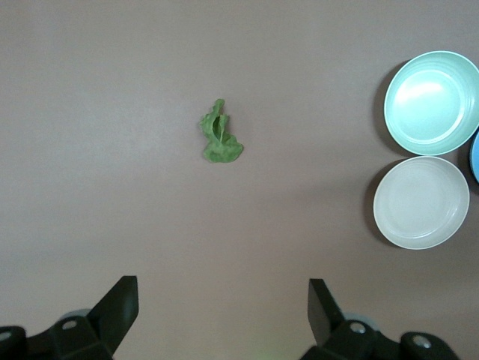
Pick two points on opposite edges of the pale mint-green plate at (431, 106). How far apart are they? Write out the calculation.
Physical size ≈ 19.7 cm
Edge pixels: (431, 52), (431, 154)
Size in pixels = 154 − 52 = 102 px
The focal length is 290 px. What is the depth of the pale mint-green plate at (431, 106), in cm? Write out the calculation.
Distance = focal length × physical size / size in pixels = 290 × 19.7 / 102 = 56.0 cm
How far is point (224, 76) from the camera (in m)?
0.577
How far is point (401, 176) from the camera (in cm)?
60.2
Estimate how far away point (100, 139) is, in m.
0.597
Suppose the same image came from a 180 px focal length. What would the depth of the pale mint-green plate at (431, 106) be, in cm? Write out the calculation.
Distance = focal length × physical size / size in pixels = 180 × 19.7 / 102 = 34.8 cm
